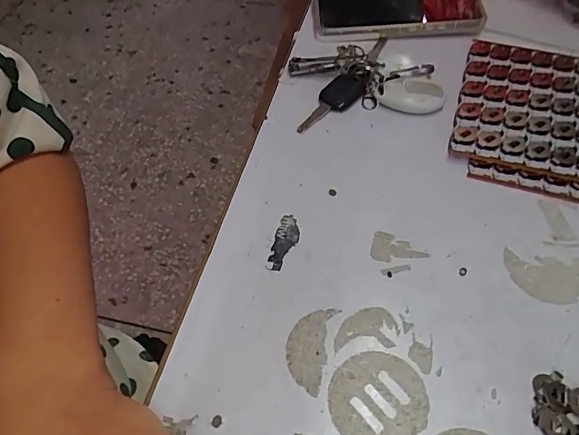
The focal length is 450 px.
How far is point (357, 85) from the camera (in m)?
0.390
